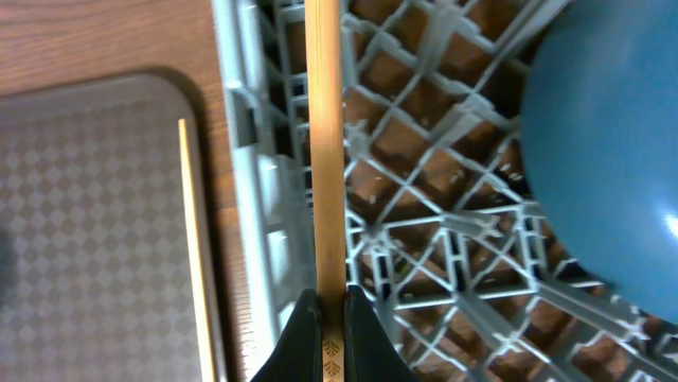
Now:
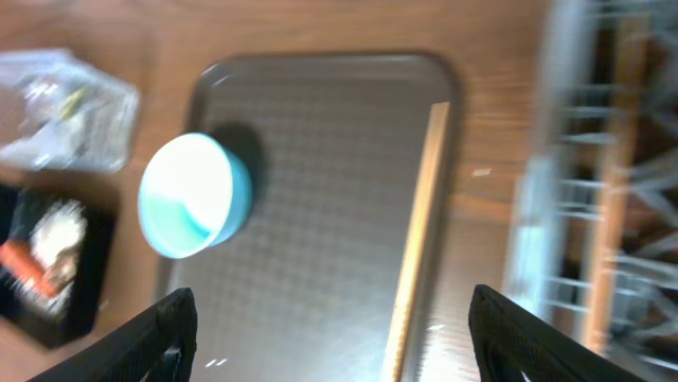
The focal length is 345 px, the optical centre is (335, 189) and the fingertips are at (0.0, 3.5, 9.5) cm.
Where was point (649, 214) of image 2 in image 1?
[379, 178]
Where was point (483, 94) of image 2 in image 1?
[219, 101]
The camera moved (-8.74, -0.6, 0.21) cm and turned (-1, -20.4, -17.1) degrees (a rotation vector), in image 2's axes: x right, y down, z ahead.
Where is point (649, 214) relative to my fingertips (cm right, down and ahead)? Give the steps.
Match in image 1: (379, 178)
Lens distortion: small
Corrected for the turn = (379, 178) rotated by (1, 20.4, 17.1) degrees = (516, 205)
Disparity in x = 516 − 649 = -133 px
Pixels from centre = 516 − 335 = 181 px
Depth = (focal length × move right − pixels from centre × move ahead) / disparity = (345 × (-8.74) − 181 × 0.21) / (-133) = (-3015.3 − 38.01) / (-133) = -3053.31 / (-133) = 23.0 cm
Right of the camera ≈ 21.2 cm
Down from the camera ≈ 1.7 cm
From the fingertips = (right, down, depth) − fingertips = (21.2, 1.7, 23.0) − (0.0, 3.5, 9.5) = (21.2, -1.8, 13.5) cm
If I closed now, would that point be between the fingertips? no
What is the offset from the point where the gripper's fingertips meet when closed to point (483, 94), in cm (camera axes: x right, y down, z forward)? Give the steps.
Match in image 1: (219, 101)
Lens distortion: small
Corrected for the turn = (219, 101) rotated by (1, 20.4, 17.1) degrees = (374, 87)
Disparity in x = 374 − 483 = -109 px
Pixels from centre = 374 − 335 = 39 px
Depth = (focal length × move right − pixels from centre × move ahead) / disparity = (345 × (-8.74) − 39 × 0.21) / (-109) = (-3015.3 − 8.19) / (-109) = -3023.49 / (-109) = 27.7 cm
Right of the camera = (x − centre x) × depth / focal length = (483 − 335) × 27.7 / 345 = 11.9 cm
Down from the camera = (y − centre y) × depth / focal length = (94 − 189) × 27.7 / 345 = -7.6 cm
From the fingertips = (right, down, depth) − fingertips = (11.9, -7.6, 27.7) − (0.0, 3.5, 9.5) = (11.9, -11.1, 18.2) cm
If I closed now, would that point be between the fingertips? no
